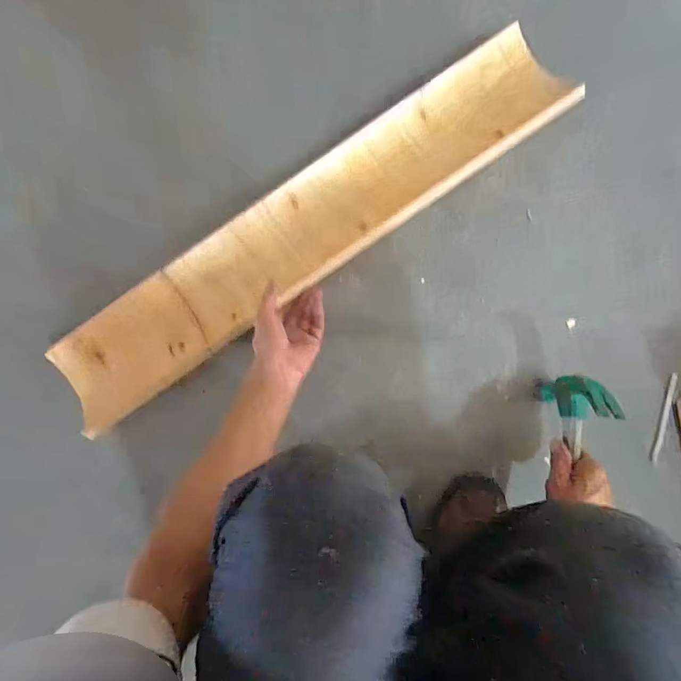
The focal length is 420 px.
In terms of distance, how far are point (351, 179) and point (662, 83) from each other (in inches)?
22.21

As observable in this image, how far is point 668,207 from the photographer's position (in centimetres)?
61.5

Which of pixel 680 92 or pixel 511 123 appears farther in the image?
pixel 680 92

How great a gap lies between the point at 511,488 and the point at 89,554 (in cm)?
57.9

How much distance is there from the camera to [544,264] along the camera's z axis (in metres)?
0.593

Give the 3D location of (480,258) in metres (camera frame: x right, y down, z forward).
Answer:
(0.199, -0.117, 0.594)

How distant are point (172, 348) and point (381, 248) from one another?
32.2cm

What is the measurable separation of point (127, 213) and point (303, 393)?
390 millimetres

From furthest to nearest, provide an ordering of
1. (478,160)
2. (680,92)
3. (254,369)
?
(680,92)
(478,160)
(254,369)

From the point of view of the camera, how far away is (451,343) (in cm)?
59.6

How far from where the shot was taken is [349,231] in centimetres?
59.2

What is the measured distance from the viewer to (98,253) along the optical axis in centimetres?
61.3

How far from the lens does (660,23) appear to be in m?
0.683

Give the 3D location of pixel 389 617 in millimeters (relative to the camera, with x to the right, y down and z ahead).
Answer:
(25, 144, 217)

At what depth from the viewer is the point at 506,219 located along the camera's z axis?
592mm

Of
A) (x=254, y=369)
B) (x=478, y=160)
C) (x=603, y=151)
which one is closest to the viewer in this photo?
(x=254, y=369)

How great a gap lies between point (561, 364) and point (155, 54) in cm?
79.2

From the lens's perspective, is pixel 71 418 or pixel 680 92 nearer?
pixel 71 418

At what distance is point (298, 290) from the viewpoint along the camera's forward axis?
1.753 ft

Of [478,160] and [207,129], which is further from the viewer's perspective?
[207,129]

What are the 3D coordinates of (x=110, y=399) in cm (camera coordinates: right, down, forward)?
(-32.4, 8.4, 58.9)

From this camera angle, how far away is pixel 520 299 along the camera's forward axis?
593mm

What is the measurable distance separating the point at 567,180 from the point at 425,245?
0.728 ft
